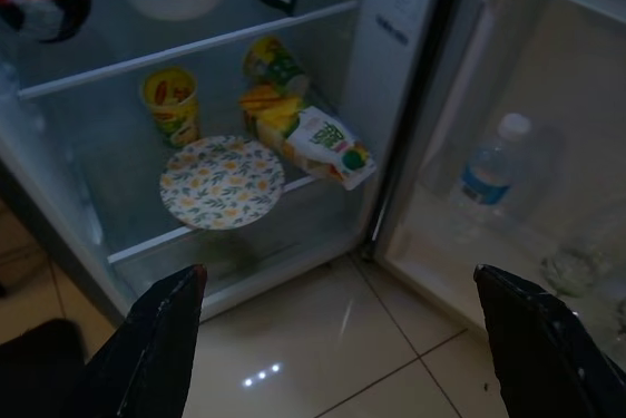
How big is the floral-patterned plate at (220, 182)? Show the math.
True size ≈ 14.9 cm
Endpoints: (160, 182), (283, 182)
Size in the image = 283 − 160 = 123 px
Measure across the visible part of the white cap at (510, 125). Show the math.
True size ≈ 2.7 cm
Endpoints: (500, 122), (530, 132)
Size in the image = √((530 − 500)² + (132 − 122)²) = 32 px
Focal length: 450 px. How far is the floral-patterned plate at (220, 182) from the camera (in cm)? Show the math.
Distance = focal length × true size / size in the image = 450 × 14.9 / 123 = 54.5 cm
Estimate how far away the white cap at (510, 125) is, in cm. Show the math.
Distance = focal length × true size / size in the image = 450 × 2.7 / 32 = 38.0 cm
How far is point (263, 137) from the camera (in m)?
0.562
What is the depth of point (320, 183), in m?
0.573
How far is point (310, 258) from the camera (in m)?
0.733
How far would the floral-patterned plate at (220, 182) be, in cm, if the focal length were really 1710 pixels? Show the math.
Distance = focal length × true size / size in the image = 1710 × 14.9 / 123 = 207.1 cm
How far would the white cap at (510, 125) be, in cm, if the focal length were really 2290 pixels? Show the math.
Distance = focal length × true size / size in the image = 2290 × 2.7 / 32 = 193.2 cm
